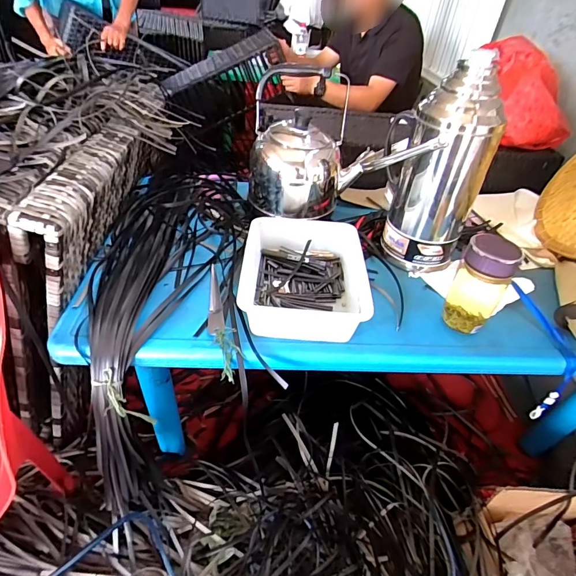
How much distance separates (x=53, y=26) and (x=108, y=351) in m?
1.80

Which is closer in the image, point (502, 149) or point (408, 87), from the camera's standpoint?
point (502, 149)

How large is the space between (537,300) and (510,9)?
146.0cm

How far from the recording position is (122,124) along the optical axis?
80.2 centimetres

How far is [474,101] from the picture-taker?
2.103ft

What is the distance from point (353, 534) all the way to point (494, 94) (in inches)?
35.04

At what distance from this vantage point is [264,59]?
1.41 metres

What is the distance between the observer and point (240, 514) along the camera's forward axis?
0.80 metres

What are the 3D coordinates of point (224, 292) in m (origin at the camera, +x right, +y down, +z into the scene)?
(-0.112, 0.008, 0.681)

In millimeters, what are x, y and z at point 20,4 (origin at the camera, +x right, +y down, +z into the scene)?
(-1044, -1104, 1495)

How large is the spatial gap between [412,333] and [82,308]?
0.55m

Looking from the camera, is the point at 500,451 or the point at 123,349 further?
the point at 500,451

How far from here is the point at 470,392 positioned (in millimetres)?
1147

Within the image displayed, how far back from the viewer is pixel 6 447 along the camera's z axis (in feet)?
1.88

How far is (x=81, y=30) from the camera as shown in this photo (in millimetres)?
1482

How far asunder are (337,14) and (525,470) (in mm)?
1964

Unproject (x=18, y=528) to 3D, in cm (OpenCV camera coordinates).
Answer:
(-53.9, 48.0, 76.6)

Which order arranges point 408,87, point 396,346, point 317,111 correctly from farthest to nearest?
point 408,87, point 317,111, point 396,346

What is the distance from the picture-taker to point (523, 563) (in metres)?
0.73

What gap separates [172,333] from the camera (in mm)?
607

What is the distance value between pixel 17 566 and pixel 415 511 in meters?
0.80

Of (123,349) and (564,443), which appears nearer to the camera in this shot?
(123,349)

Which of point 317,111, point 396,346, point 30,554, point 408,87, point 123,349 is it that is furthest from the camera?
point 408,87
